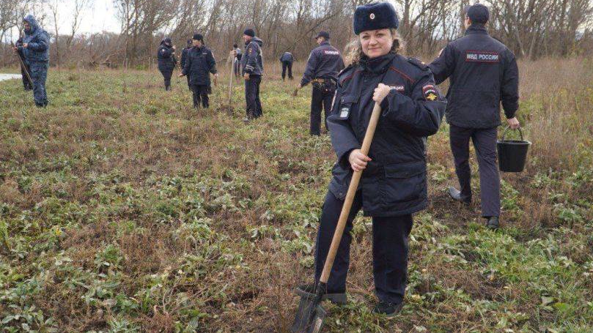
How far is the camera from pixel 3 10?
38.8m

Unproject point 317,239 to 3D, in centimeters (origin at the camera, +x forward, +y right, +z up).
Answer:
(281, 13, -47)

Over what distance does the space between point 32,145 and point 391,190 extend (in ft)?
19.4

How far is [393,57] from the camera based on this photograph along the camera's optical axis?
8.35 feet

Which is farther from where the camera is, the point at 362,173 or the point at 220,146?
the point at 220,146

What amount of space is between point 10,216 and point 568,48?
1810 centimetres

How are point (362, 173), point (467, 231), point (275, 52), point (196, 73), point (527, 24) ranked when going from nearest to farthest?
point (362, 173) < point (467, 231) < point (196, 73) < point (527, 24) < point (275, 52)

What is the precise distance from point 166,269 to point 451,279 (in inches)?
85.5

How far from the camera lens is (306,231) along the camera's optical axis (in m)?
4.24

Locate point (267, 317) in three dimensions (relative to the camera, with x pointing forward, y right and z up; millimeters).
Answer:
(2943, -189, -1001)

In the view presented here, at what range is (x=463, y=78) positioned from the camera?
13.8ft

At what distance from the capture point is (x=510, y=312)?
116 inches

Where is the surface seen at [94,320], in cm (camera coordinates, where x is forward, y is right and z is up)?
(289, -130, -100)

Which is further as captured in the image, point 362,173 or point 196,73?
point 196,73

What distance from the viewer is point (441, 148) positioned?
6889 millimetres

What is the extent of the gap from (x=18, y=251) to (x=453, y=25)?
2208cm

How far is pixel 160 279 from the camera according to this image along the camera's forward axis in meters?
3.22

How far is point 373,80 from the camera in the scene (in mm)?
2581

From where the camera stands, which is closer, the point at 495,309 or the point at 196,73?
the point at 495,309

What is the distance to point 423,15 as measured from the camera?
21.4 metres

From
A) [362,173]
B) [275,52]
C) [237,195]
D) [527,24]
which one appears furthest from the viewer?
[275,52]

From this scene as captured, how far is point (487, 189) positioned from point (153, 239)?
314 centimetres

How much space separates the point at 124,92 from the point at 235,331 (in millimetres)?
11269
